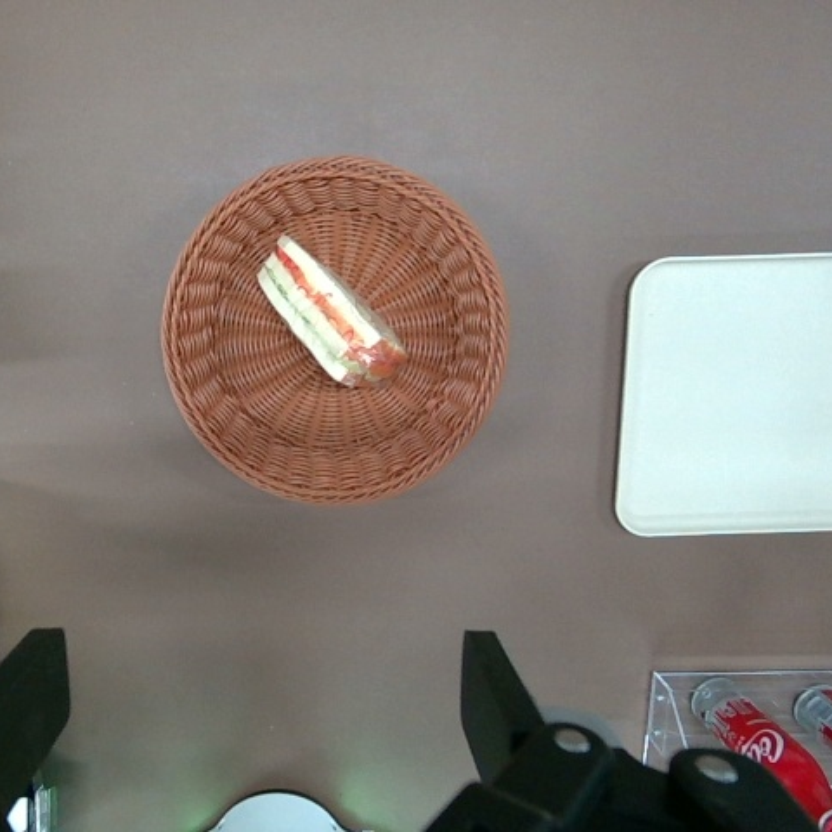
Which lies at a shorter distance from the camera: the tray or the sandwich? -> the sandwich
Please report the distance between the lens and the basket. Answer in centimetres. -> approximately 63.2 centimetres
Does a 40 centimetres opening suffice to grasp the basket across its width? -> yes
